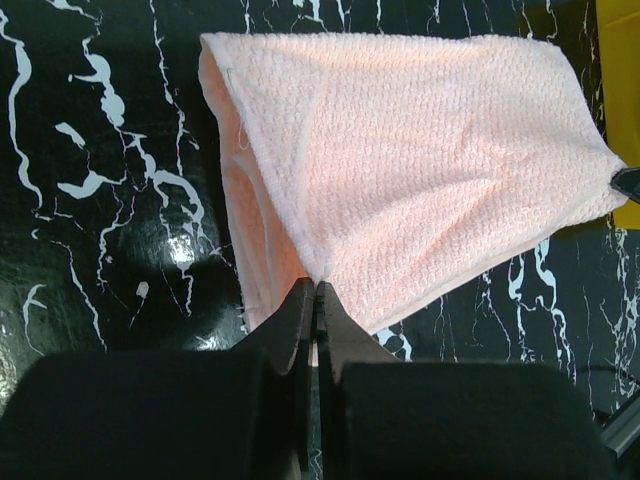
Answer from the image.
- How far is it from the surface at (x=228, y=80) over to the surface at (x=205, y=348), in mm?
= 120
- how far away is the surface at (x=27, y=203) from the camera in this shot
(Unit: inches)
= 5.7
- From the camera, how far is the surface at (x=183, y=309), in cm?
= 17.6
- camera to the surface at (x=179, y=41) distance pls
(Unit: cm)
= 17.2
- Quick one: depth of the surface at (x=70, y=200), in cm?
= 15.3
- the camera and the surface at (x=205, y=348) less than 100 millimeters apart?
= No.
